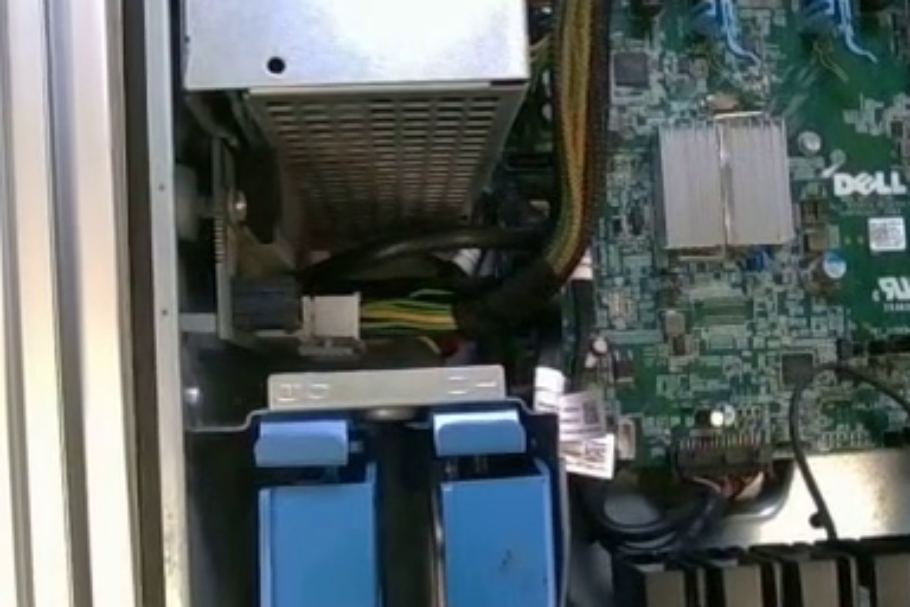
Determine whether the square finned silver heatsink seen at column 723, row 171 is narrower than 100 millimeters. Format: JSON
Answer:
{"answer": true}
